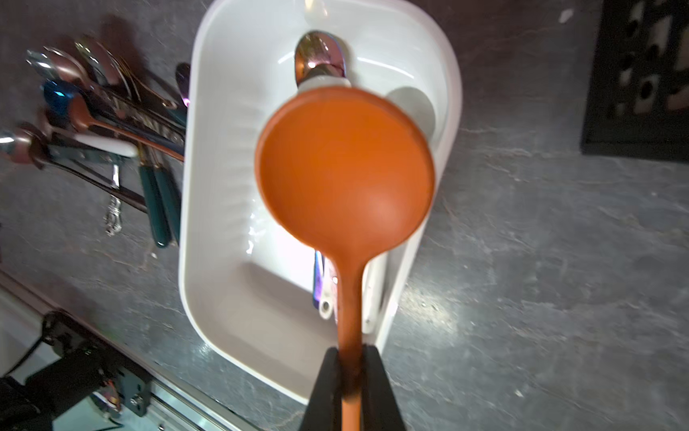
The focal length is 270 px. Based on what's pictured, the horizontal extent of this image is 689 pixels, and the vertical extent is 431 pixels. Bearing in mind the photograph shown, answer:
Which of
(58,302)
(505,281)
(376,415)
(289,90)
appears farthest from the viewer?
(58,302)

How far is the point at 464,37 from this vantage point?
173 millimetres

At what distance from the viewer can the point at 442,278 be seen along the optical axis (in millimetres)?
213

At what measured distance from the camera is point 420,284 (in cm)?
22.1

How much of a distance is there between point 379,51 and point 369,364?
18.5 centimetres

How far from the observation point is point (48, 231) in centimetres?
39.3

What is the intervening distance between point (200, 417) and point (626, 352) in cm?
45.3

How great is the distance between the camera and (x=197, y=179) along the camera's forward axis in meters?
0.196

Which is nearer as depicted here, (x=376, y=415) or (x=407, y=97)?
(x=376, y=415)

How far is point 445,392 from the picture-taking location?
0.771ft

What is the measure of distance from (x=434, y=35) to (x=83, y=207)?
0.446 metres

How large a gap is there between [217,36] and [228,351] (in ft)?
0.690

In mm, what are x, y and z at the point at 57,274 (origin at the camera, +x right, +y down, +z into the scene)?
(-422, 81, 410)

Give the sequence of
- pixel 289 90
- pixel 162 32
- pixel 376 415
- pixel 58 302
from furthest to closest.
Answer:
1. pixel 58 302
2. pixel 162 32
3. pixel 289 90
4. pixel 376 415

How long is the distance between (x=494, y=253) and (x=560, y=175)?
2.50 inches

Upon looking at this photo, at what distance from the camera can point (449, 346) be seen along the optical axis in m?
0.224

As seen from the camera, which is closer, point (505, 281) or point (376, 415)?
point (376, 415)

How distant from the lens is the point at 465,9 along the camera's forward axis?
0.556 ft

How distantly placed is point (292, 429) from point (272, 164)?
342 millimetres

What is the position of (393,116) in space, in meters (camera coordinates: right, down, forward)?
(0.011, -0.021, 0.061)

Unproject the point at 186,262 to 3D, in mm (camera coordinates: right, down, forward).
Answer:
(-122, 34, 213)

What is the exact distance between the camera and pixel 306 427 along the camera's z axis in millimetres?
64

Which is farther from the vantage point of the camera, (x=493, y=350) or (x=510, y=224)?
(x=493, y=350)
